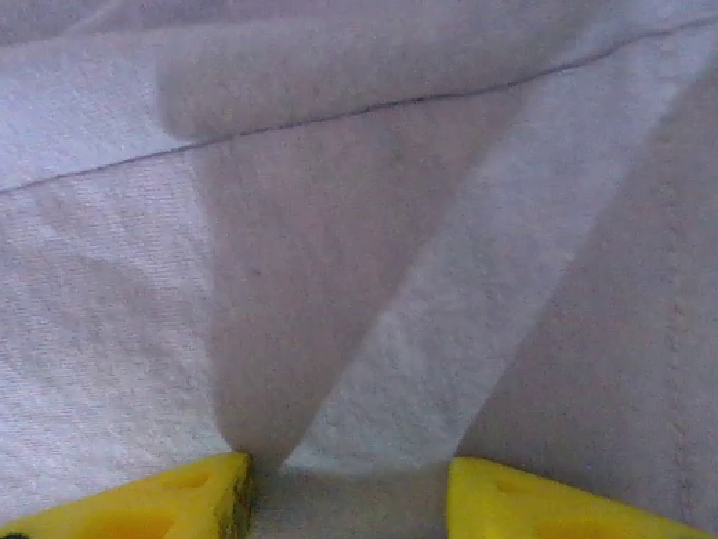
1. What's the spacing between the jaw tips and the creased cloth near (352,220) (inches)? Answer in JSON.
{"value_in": 1.8}
